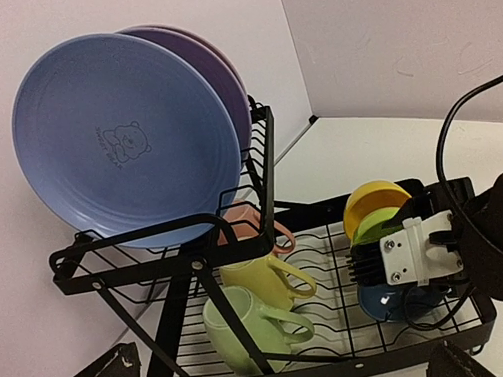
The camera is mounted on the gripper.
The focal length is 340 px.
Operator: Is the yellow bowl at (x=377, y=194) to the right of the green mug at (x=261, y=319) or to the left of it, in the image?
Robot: right
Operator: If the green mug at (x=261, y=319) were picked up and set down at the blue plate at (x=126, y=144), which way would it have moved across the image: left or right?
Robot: left
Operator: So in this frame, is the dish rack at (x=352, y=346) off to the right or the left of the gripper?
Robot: right
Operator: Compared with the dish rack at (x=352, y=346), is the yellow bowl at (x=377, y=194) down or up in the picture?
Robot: up
